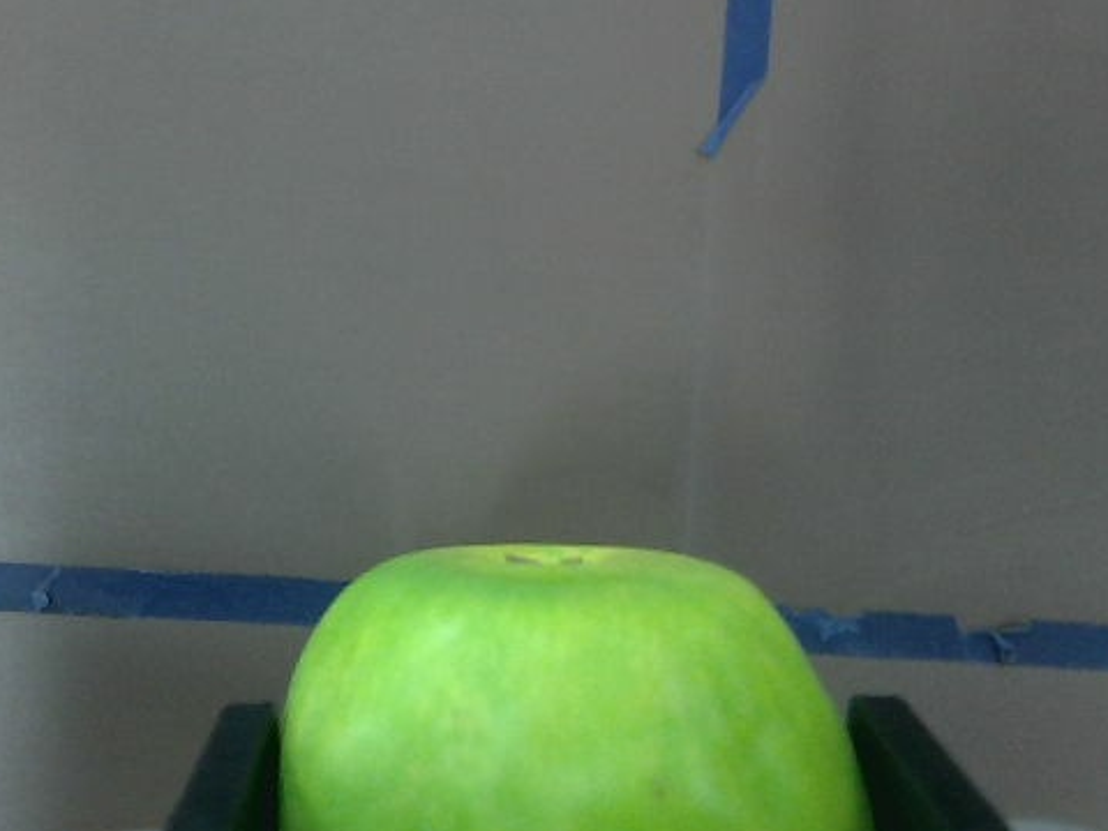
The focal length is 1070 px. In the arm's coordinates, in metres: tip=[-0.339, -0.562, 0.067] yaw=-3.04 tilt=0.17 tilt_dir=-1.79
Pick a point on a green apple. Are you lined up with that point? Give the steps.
Green apple: pixel (527, 723)
Where the gripper would land: (558, 736)
Error right in the picture ≈ -0.005 m
Error up in the picture ≈ 0.003 m
Picture right, in the arm's axes = (cos(yaw), sin(yaw)) = (cos(-3.04), sin(-3.04)) = (-0.995, -0.101)
Picture up, in the arm's axes = (-sin(yaw), cos(yaw)) = (0.101, -0.995)
Move = error right × picture right + error up × picture up = -0.005 × (-0.995, -0.101) + 0.003 × (0.101, -0.995) = (0.005, -0.002) m
Target = tip + move = (-0.339, -0.562) + (0.005, -0.002) = (-0.334, -0.564) m
Distance to move = √(0.005² + (-0.002)²) = 0.005 m
Lined up (within 0.02 m)? 0.005 < 0.02, so yes
